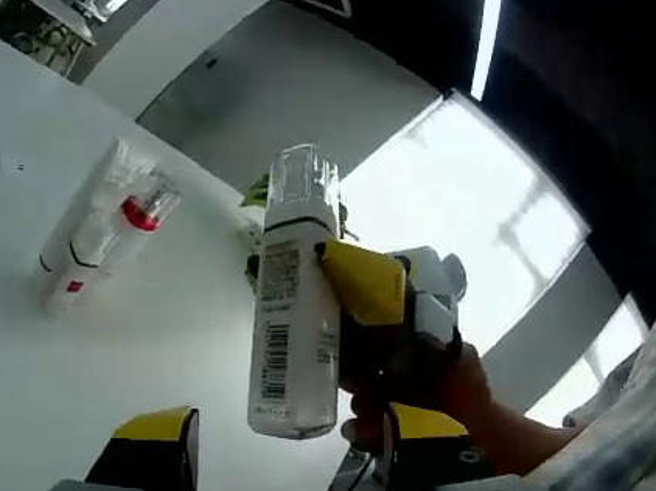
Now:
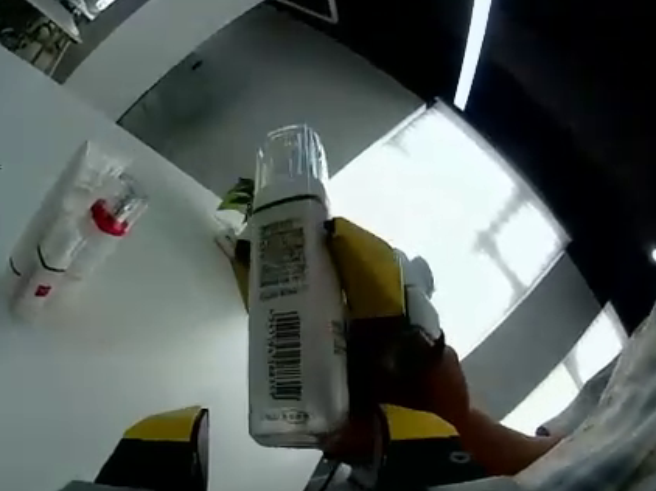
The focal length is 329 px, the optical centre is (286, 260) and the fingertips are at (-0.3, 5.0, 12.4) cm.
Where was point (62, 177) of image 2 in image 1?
[91, 176]
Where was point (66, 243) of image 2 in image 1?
[98, 239]
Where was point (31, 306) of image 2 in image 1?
[62, 302]
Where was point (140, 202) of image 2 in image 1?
[171, 197]
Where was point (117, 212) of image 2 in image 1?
[148, 207]
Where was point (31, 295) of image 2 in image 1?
[63, 291]
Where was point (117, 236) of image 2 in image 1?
[149, 232]
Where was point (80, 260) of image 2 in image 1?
[111, 256]
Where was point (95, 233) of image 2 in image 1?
[127, 229]
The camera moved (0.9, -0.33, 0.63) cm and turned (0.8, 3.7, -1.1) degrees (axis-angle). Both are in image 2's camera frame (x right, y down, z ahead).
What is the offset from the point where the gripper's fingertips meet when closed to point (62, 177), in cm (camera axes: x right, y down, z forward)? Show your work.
In image 1: (91, 176)
Lens distortion: too large to triangulate
Estimated depth ≈ 21.8 cm
Right of the camera ≈ -18.3 cm
Down from the camera ≈ -6.7 cm
From the fingertips = (right, down, depth) - fingertips = (-18.3, -6.7, 21.8) - (-0.3, 5.0, 12.4) = (-18.0, -11.7, 9.4) cm
Between the fingers? no
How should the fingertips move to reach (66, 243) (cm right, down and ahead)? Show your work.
In image 1: (98, 239)
Lens distortion: too large to triangulate
Estimated depth ≈ 23.1 cm
Right of the camera ≈ -18.5 cm
Down from the camera ≈ -1.4 cm
From the fingertips = (right, down, depth) - fingertips = (-18.5, -1.4, 23.1) - (-0.3, 5.0, 12.4) = (-18.2, -6.4, 10.7) cm
Between the fingers? no
